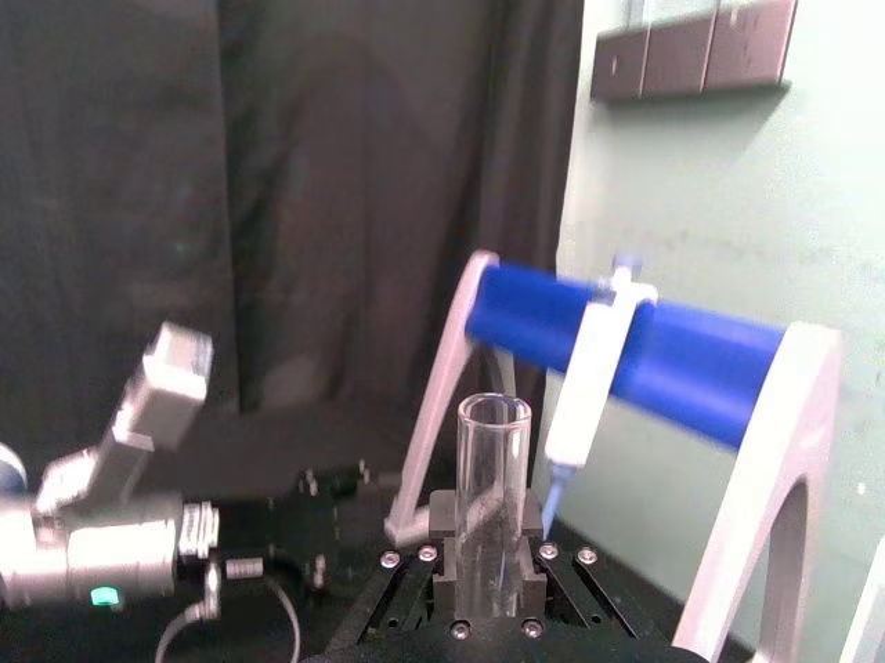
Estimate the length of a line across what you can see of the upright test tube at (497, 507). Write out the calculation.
True size ~ 1.7 cm
Edges: (454, 506), (522, 509)
Size in pixels = sqrt((522 - 454)**2 + (509 - 506)**2) = 68 px
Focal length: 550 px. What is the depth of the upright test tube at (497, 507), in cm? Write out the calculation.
Depth = focal length * true size / size in pixels = 550 * 1.7 / 68 = 13.8 cm
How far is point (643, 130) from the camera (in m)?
0.770
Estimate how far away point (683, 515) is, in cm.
81.8
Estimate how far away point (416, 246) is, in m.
0.816
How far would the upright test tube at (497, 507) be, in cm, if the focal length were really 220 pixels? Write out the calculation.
Depth = focal length * true size / size in pixels = 220 * 1.7 / 68 = 5.5 cm
